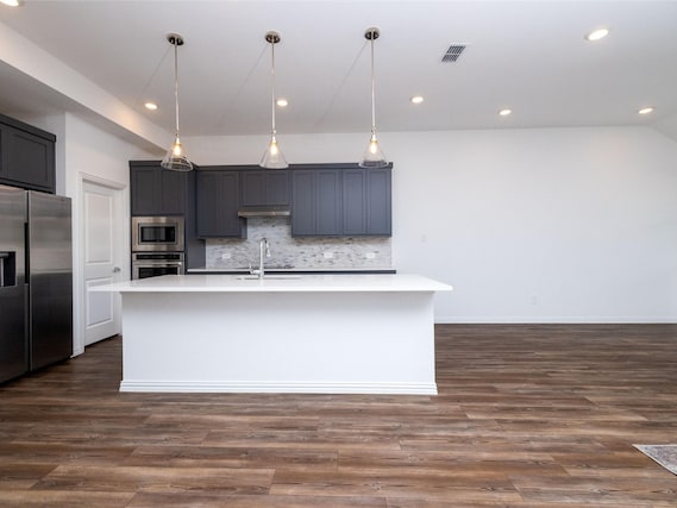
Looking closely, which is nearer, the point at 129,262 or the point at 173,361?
the point at 173,361

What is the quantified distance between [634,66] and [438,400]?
12.0ft

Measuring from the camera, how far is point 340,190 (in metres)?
5.01

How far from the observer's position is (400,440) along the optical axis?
6.87 ft

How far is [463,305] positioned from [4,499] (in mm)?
5074

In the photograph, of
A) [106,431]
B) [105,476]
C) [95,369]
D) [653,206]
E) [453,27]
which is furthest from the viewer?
[653,206]

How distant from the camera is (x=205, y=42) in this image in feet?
9.50

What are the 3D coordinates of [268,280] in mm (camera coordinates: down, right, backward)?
(225, -608, -3012)

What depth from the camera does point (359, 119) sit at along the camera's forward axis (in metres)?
4.77

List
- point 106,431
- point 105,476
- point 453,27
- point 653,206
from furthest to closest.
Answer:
1. point 653,206
2. point 453,27
3. point 106,431
4. point 105,476

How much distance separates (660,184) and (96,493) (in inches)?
282

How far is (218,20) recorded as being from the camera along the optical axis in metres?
2.63

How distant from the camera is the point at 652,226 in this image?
519 cm

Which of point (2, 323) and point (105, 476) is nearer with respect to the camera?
point (105, 476)

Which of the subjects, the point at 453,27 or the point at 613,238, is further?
the point at 613,238

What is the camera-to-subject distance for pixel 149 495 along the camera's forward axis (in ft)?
5.37

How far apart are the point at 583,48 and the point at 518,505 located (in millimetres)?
3518

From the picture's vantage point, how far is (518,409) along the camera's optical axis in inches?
98.3

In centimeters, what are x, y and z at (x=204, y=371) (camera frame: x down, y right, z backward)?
(96, -110, -283)

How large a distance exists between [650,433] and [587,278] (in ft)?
11.8

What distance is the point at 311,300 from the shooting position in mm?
2802

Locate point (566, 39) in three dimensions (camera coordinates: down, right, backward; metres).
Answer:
(-1.78, 1.89, -2.93)

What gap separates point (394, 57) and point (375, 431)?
3054 millimetres
